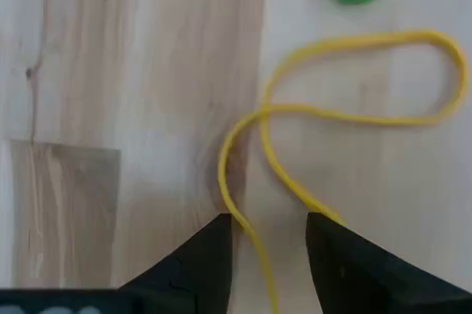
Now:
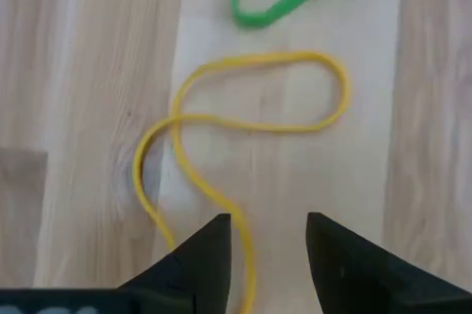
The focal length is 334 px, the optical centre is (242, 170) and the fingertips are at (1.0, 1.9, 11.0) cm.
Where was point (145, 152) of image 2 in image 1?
[230, 148]
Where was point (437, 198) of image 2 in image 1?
out of view
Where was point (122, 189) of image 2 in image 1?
[203, 188]
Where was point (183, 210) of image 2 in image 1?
[271, 212]
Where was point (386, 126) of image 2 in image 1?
out of view
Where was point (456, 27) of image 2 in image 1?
out of view
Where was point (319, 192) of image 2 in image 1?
[428, 194]
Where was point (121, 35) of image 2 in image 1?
[201, 15]
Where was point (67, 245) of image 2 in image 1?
[144, 250]
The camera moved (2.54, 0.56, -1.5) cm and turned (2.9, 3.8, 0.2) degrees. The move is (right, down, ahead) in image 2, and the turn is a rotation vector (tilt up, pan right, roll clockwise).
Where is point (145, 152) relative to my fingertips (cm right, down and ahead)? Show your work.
Same point in image 1: (230, 148)
Lens distortion: small
Without the rotation = (230, 148) rotated by (-2.9, -3.8, -0.2) degrees = (208, 165)
Parallax in x = 208 − 145 = 63 px
Pixels from centre = 208 − 242 = -34 px
Depth = (focal length × move right − pixels from centre × move ahead) ÷ parallax = (334 × 2.54 − (-34) × (-1.5)) ÷ 63 = (848.36 − 51) ÷ 63 = 797.36 ÷ 63 = 12.7 cm
Right of the camera = (x − centre x) × depth ÷ focal length = (145 − 242) × 12.7 ÷ 334 = -3.7 cm
Down from the camera = (y − centre y) × depth ÷ focal length = (152 − 170) × 12.7 ÷ 334 = -0.7 cm
From the fingertips = (right, down, depth) − fingertips = (-3.7, -0.7, 12.7) − (1.0, 1.9, 11.0) = (-4.7, -2.6, 1.7) cm
Between the fingers? no
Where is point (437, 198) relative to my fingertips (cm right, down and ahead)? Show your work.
Same point in image 1: out of view, so can't triangulate
Depth by eye ≈ 13.1 cm
Right of the camera ≈ 7.8 cm
Down from the camera ≈ 1.1 cm
From the fingertips = (right, down, depth) − fingertips = (7.8, 1.1, 13.1) − (1.0, 1.9, 11.0) = (6.8, -0.8, 2.1) cm
Between the fingers? no
